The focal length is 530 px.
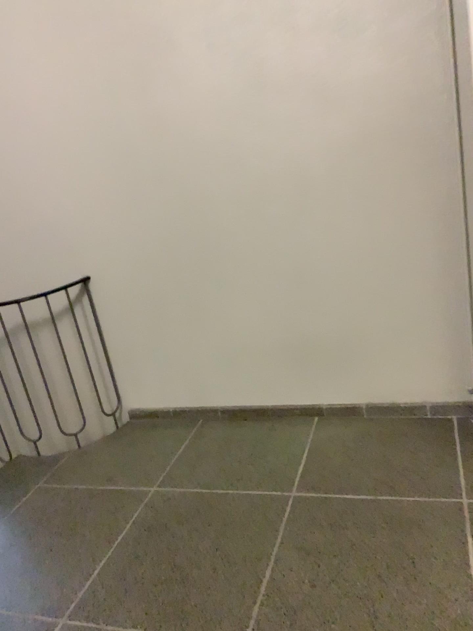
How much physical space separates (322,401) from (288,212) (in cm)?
102

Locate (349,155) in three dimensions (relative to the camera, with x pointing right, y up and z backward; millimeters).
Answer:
(508, 679, -2342)

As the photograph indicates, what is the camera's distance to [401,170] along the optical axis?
7.52 feet

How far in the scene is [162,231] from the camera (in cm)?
277

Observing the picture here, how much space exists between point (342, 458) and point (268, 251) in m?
1.04

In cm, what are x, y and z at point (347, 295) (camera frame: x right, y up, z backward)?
(54, 6, -256)

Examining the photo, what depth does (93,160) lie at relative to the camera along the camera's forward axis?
275cm

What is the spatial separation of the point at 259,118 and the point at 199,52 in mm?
404

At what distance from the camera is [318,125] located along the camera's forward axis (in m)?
2.34

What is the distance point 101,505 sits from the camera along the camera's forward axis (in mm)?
2432

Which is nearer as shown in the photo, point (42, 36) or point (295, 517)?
point (295, 517)

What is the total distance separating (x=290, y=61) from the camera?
2.29 metres

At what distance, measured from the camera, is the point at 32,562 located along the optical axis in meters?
2.15

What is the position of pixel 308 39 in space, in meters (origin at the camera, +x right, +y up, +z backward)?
(0.31, 1.15, -2.25)

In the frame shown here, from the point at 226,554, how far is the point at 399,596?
63 centimetres

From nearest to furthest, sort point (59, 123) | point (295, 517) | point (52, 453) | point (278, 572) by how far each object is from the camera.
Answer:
point (278, 572) < point (295, 517) < point (59, 123) < point (52, 453)

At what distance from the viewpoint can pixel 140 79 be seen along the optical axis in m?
2.52

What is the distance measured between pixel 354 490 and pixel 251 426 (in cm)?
78

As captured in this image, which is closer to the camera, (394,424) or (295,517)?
(295,517)

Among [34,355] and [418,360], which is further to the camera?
[34,355]

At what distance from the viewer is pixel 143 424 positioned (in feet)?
10.3

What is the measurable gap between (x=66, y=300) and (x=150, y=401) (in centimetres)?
77

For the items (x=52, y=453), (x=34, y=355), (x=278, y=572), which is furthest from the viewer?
(x=52, y=453)
